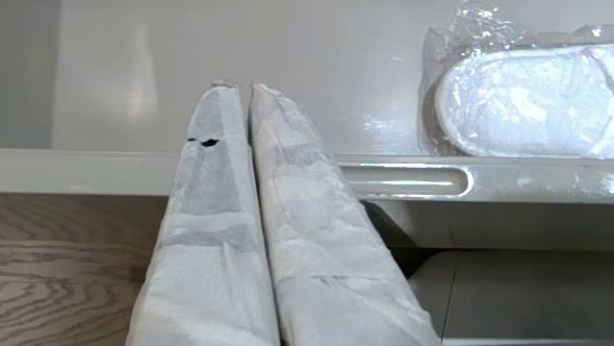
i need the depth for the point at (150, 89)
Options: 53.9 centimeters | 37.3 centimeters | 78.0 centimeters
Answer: 53.9 centimeters
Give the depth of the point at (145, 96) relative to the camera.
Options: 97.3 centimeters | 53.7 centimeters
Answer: 53.7 centimeters
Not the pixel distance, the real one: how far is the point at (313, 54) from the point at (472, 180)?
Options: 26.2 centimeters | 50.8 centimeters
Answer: 26.2 centimeters
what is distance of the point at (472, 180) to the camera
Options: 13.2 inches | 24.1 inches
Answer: 13.2 inches
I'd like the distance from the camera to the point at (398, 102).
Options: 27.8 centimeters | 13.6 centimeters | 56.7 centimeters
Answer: 56.7 centimeters
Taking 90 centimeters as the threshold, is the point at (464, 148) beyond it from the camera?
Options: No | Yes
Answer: No
